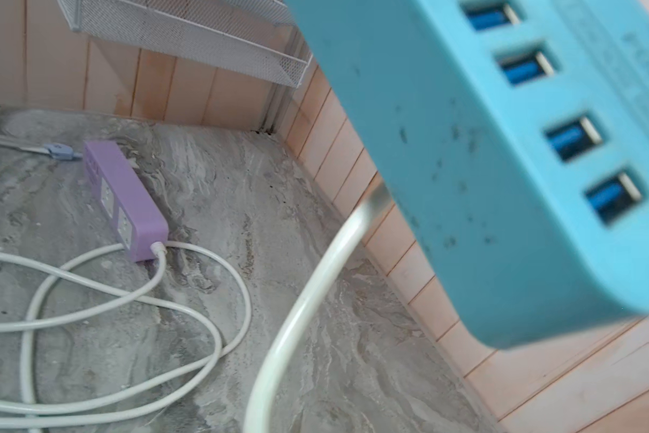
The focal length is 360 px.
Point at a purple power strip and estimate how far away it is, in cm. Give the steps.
Location: (135, 217)
Edge pixels: (105, 209), (143, 185)
Apparent size = √((143 - 105)² + (209 - 185)²) = 45 px
Real size ≈ 5.0 cm
Distance from the camera = focal length · real size / apparent size = 360 · 5.0 / 45 = 40.0 cm
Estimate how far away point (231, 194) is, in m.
0.574
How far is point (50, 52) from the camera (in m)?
0.520
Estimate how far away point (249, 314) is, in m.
0.436
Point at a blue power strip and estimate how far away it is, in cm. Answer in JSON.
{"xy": [574, 177], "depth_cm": 5.2}
